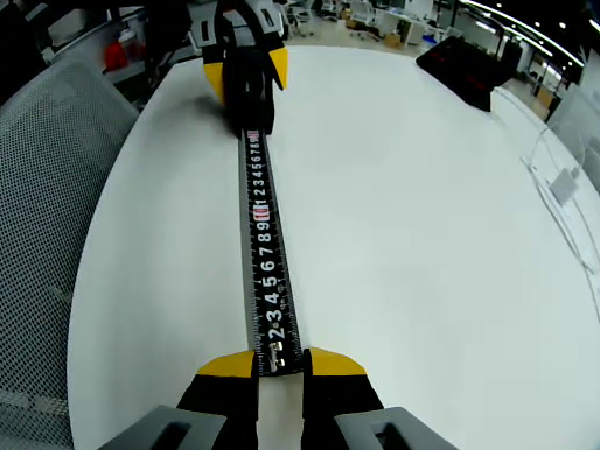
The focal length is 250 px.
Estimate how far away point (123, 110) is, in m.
0.287
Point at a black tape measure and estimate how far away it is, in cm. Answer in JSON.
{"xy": [272, 322], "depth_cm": 12.6}
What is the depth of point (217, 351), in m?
0.125
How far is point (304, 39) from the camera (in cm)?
241.9
